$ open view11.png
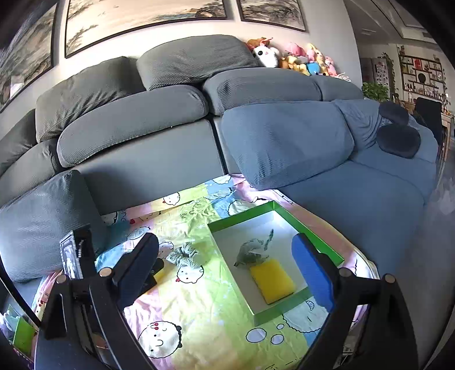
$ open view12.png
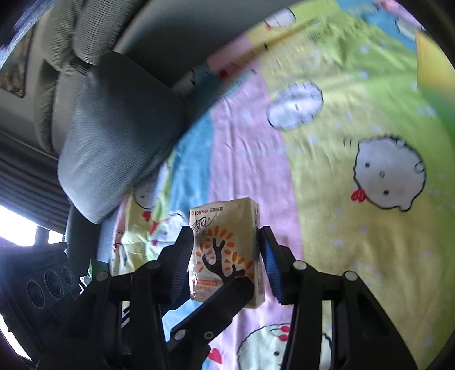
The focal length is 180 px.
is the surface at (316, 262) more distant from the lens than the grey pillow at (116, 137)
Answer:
Nope.
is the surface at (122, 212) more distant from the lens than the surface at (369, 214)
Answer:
Yep.
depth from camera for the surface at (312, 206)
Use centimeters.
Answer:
~14.2 cm.
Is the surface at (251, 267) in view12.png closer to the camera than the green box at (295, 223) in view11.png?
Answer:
Yep.
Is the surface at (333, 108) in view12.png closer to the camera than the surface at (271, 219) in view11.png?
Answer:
Yep.
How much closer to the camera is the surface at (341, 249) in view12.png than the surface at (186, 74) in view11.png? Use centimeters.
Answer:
55.4 cm.
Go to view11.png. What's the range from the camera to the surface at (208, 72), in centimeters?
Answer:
~69.7 cm.
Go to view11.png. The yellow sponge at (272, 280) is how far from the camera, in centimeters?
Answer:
~30.9 cm.
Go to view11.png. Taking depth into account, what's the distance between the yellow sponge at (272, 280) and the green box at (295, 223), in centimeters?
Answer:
~15.3 cm.
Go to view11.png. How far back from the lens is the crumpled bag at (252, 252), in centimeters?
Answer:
~34.2 cm.
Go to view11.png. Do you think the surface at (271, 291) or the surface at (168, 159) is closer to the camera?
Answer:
The surface at (271, 291).
